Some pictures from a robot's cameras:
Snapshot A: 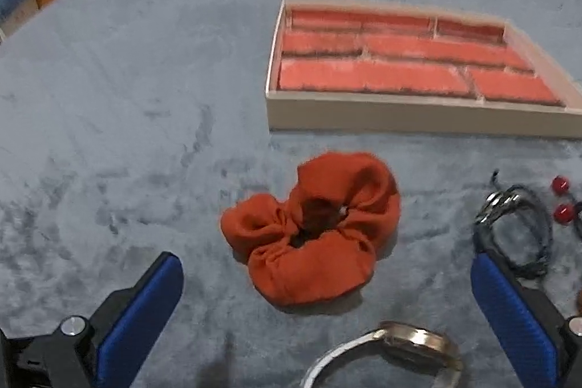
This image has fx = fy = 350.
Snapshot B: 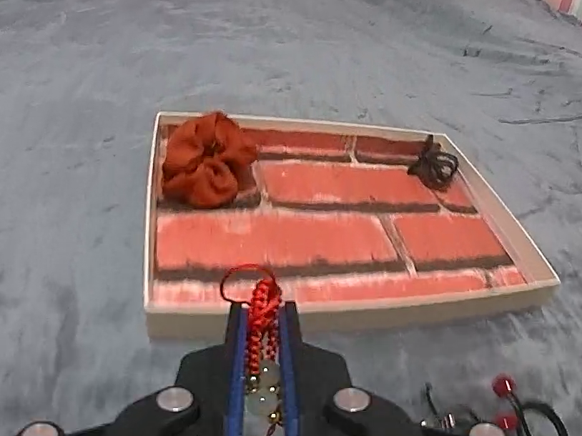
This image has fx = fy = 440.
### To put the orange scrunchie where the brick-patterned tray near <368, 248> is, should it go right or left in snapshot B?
right

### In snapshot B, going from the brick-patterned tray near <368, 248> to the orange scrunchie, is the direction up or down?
up

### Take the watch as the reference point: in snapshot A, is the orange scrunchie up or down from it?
up

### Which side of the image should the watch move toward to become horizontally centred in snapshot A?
left

